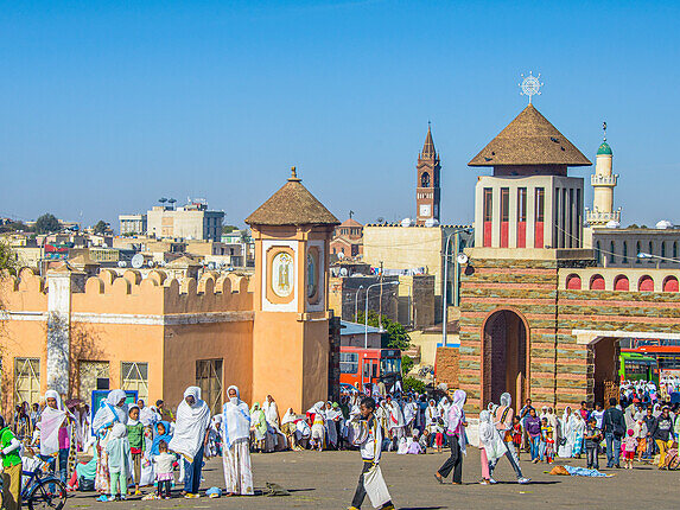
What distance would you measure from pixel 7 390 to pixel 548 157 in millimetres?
15317

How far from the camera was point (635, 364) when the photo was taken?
5595 centimetres

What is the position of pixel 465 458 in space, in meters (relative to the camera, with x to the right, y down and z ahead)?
(2.57, 4.15, 25.54)

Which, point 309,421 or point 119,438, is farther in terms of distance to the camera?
point 309,421

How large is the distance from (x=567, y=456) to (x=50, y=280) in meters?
12.1

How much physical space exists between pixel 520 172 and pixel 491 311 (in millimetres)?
4128

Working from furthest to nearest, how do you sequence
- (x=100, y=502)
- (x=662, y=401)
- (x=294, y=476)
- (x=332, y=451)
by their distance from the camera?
(x=662, y=401), (x=332, y=451), (x=294, y=476), (x=100, y=502)

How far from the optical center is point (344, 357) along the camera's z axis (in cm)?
5635

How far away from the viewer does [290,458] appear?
983 inches

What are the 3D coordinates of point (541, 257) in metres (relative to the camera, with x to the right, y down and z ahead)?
(5.26, 0.08, 32.73)

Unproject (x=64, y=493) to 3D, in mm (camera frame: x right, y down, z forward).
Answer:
(-3205, 2784, 14528)

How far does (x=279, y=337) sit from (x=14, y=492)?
16449mm

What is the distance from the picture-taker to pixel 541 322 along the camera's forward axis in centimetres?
3165

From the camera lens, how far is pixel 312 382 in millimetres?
30109

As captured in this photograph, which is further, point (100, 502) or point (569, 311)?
point (569, 311)

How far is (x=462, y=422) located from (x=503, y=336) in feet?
54.5

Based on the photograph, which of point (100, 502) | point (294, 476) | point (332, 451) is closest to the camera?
point (100, 502)

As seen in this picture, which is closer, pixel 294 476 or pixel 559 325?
pixel 294 476

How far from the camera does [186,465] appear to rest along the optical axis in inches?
645

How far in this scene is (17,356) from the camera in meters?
28.5

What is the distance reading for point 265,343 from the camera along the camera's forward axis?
3007 centimetres

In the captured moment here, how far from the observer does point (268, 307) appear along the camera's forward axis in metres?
30.1

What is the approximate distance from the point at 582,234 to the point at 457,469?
58.2ft
